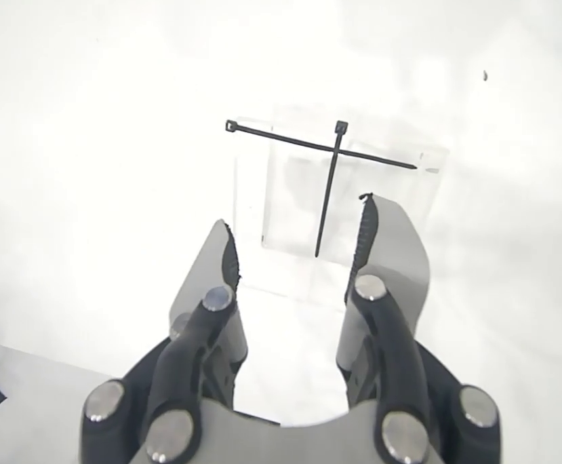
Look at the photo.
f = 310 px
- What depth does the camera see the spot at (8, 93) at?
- 23.0 centimetres
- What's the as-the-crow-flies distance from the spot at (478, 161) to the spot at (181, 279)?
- 22.2 centimetres
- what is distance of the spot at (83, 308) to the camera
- 31.8 centimetres
